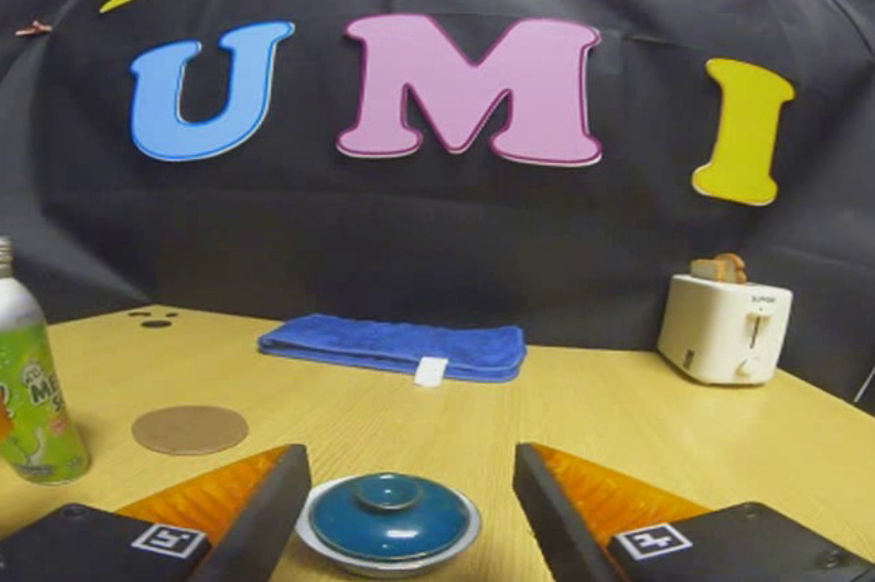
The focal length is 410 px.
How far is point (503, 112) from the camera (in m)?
0.471
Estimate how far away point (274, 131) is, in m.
0.519
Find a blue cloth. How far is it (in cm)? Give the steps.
Position in the image: (313, 338)
Opposite edges: (259, 339), (523, 355)
Size in pixels = sqrt((523 - 259)^2 + (355 - 339)^2) = 264 px
Real size ≈ 34.6 cm
Depth = focal length * real size / size in pixels = 410 * 34.6 / 264 = 53.7 cm
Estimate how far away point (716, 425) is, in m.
0.320
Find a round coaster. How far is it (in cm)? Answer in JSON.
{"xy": [193, 429], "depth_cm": 27.3}
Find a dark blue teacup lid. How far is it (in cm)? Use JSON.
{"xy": [386, 516], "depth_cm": 14.6}
